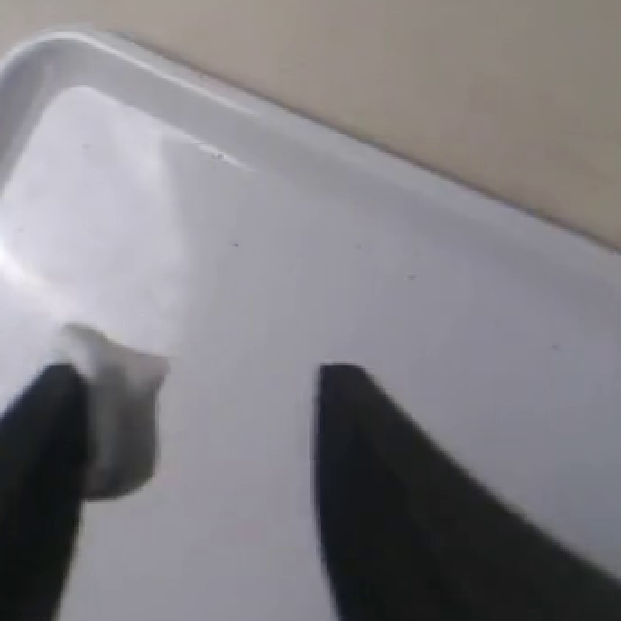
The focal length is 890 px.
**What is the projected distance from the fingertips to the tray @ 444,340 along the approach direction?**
Approx. 9.5 cm.

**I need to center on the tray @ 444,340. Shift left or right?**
Pretty sure it's right.

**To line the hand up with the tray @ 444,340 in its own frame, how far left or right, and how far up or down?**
You'd move 6.1 cm right and 4.1 cm down.

